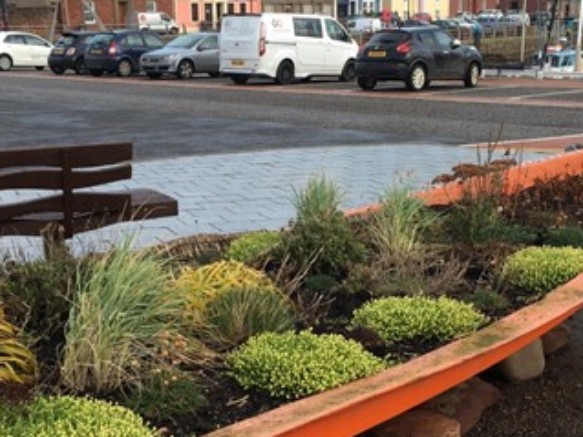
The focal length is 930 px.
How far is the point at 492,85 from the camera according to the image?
87.1 feet

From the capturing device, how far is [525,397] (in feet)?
14.2

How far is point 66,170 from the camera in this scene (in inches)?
192

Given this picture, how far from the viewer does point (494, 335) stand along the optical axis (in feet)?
11.3

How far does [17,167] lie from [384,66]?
62.8 ft

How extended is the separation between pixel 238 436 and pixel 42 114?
15.6m

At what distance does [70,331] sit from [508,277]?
2.15m

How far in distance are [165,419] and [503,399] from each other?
6.46 feet

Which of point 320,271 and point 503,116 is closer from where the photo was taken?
point 320,271

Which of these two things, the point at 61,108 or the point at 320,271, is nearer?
the point at 320,271

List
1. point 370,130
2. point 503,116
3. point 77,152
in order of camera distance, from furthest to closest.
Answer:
point 503,116 > point 370,130 > point 77,152

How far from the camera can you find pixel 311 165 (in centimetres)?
1068

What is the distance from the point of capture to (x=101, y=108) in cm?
1878

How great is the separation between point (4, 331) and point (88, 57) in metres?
29.9

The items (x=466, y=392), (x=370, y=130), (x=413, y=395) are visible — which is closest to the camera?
(x=413, y=395)

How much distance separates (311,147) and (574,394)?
8243mm

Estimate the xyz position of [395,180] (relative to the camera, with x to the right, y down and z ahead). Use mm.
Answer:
(1042, -380, 9342)

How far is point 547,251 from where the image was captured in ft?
15.2

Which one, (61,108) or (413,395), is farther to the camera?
(61,108)

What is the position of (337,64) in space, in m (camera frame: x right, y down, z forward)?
(1.31, -4.38, 27.04)

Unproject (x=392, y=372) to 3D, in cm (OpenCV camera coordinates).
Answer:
(34, 52, 311)

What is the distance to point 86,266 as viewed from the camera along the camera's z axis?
3660 millimetres

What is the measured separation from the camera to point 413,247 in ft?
15.5
